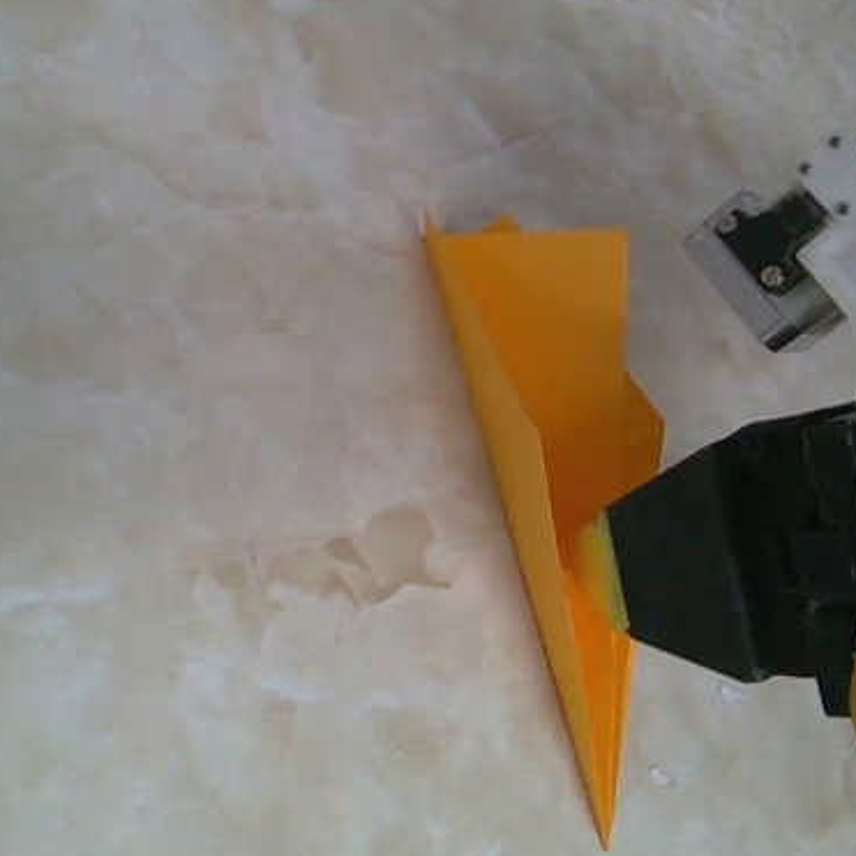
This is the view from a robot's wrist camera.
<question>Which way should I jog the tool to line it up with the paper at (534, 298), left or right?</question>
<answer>right</answer>
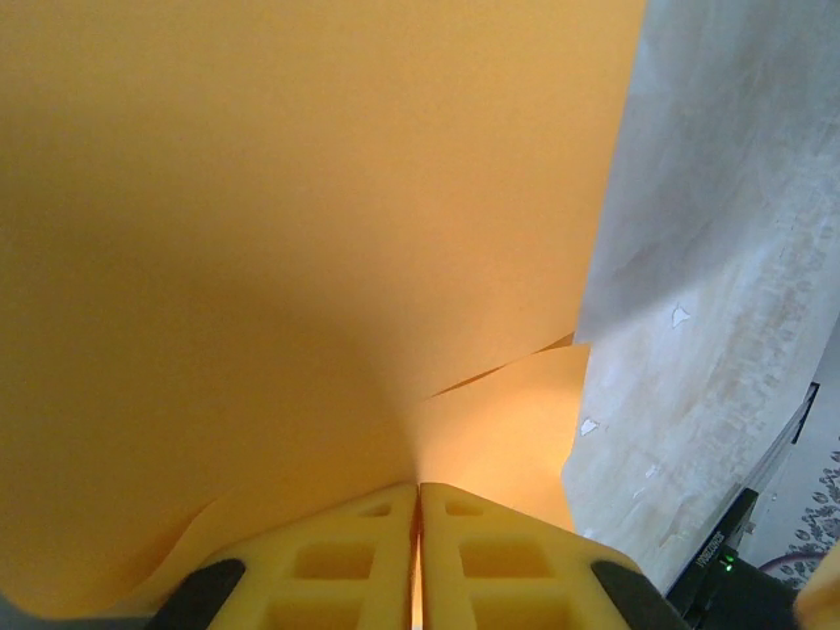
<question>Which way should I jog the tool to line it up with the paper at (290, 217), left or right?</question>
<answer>left</answer>
